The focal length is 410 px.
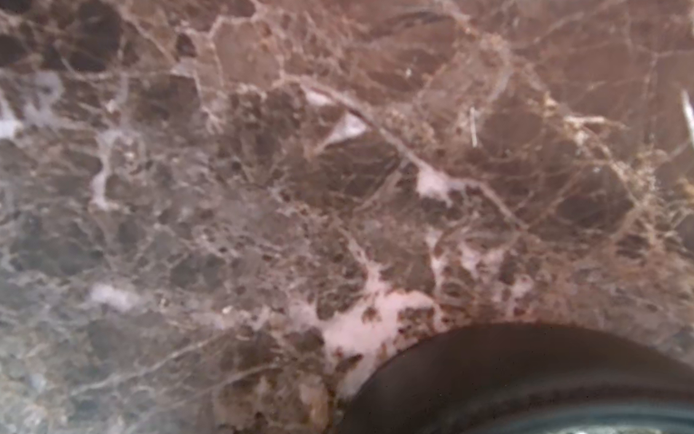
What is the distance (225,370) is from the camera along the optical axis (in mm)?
92

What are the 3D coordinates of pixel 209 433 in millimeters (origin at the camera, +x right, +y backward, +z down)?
(-32, -91, 47)

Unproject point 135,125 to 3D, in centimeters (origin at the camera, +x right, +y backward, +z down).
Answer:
(-4.5, -9.0, -1.8)

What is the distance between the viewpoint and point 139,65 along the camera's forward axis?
0.090 m

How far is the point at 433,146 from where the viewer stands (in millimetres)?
99

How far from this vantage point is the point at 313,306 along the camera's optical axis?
0.095 metres

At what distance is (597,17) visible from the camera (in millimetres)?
104

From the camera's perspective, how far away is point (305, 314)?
95mm

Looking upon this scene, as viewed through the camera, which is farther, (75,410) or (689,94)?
(689,94)

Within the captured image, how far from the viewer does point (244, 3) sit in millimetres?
93

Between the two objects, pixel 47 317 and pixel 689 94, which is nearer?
pixel 47 317

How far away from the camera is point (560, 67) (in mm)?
103

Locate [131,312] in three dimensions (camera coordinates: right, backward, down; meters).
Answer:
(-0.047, -0.089, 0.020)

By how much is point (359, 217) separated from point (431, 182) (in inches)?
0.74

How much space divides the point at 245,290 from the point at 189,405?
0.091 feet

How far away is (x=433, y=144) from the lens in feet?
0.325

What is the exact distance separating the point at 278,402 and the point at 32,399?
53mm

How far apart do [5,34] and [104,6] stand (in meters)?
0.020

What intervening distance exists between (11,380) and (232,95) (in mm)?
75

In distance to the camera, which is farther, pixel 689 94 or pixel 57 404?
pixel 689 94

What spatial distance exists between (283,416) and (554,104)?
95mm
